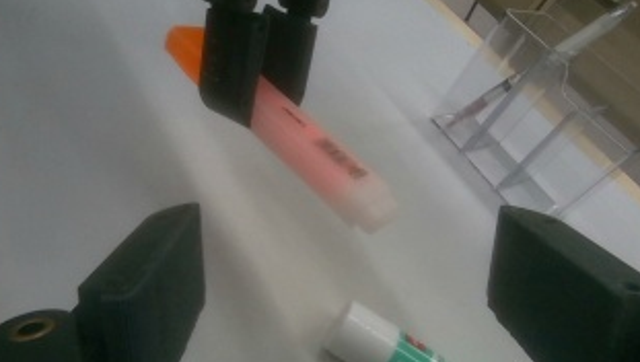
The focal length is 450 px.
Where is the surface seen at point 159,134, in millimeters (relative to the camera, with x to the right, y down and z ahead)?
(-93, -27, 257)

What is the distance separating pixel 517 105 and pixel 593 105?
68 millimetres

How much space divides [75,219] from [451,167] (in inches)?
10.38

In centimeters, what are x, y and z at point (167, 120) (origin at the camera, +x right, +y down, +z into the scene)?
(-9.1, -3.6, 26.7)

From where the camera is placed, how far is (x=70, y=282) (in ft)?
0.598

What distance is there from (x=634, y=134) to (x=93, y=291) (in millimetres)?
364

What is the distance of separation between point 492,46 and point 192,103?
217 millimetres

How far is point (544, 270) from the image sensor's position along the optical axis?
3.26 inches

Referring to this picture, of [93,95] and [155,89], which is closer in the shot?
[93,95]

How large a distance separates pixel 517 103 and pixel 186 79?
232mm

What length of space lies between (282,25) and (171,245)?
0.431 ft

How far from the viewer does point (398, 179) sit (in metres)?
0.315

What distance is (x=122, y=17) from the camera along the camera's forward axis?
317mm

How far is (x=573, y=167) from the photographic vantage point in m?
0.304

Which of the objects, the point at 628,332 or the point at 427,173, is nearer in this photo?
the point at 628,332

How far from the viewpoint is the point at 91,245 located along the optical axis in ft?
0.645

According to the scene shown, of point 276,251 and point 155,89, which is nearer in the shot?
point 276,251

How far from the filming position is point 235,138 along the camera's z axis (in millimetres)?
279

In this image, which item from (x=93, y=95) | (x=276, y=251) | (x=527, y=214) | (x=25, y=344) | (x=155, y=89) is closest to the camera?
(x=25, y=344)

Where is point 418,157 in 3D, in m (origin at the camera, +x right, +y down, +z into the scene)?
(0.075, -0.018, 0.344)

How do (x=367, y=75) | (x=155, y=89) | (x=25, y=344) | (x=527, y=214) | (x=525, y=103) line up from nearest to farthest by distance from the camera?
1. (x=25, y=344)
2. (x=527, y=214)
3. (x=155, y=89)
4. (x=525, y=103)
5. (x=367, y=75)

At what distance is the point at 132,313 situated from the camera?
0.063 meters

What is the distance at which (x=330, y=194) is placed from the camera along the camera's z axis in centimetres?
16.3
